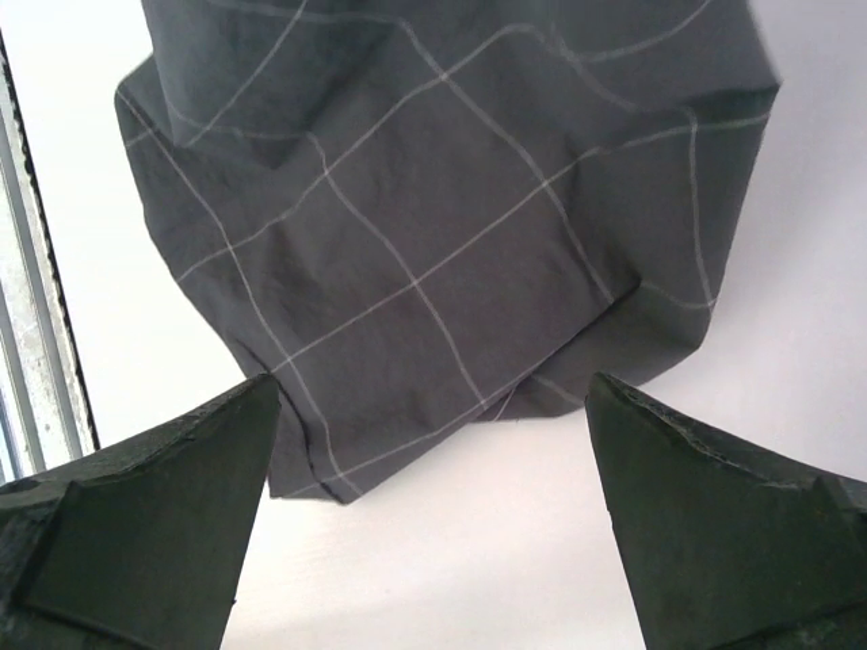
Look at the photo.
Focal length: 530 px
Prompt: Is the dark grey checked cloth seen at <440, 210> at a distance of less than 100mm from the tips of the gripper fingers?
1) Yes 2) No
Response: 2)

